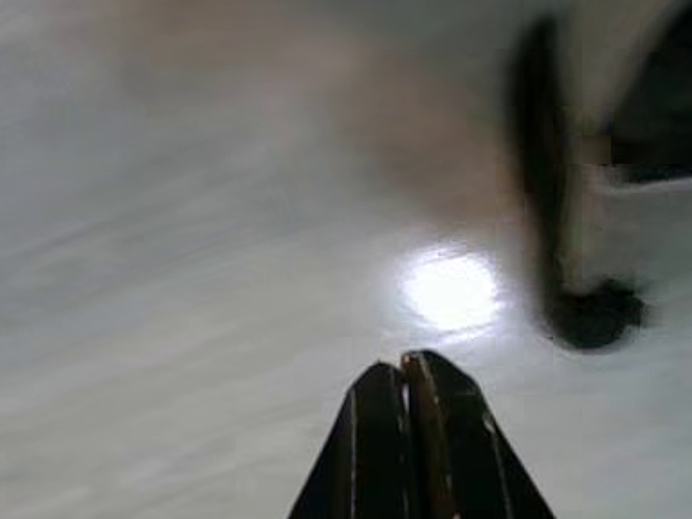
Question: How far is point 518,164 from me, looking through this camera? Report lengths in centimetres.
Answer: 44.6

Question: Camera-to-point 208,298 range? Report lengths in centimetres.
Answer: 47.1

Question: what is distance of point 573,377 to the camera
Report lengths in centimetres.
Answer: 46.8

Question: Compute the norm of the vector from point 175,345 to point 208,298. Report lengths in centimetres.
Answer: 3.9

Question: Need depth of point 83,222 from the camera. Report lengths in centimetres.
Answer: 46.4

